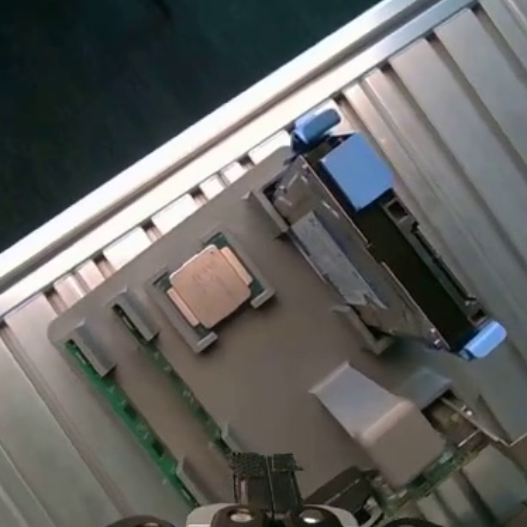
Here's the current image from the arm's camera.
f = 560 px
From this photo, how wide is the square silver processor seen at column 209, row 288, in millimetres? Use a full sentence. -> To fit around the square silver processor seen at column 209, row 288, the fingers should spread 49 millimeters.
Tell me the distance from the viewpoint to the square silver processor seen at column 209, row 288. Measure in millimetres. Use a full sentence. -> Measured from the camera, the square silver processor seen at column 209, row 288 is 356 millimeters away.
